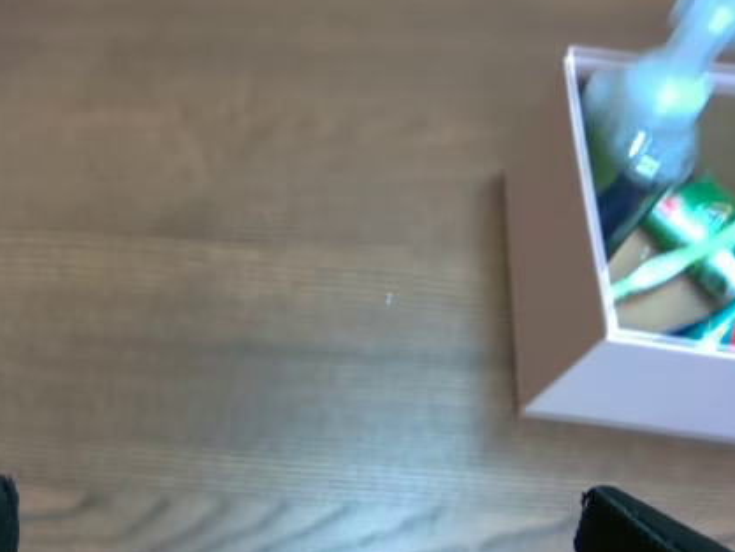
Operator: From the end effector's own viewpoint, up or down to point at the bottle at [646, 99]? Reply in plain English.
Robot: Up in the wrist-cam view.
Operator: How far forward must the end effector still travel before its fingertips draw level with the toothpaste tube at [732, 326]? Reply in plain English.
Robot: Something like 22.1cm.
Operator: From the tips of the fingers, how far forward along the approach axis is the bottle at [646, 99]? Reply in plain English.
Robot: Approximately 22.2cm.
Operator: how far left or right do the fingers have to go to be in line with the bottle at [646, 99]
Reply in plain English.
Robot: It comes to 16.8cm right.
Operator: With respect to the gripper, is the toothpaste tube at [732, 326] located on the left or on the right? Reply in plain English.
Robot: Going by the photo, right.
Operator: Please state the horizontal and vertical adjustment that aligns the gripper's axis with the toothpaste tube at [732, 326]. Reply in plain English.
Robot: It's 25.1cm right and 8.4cm down in the gripper's frame.
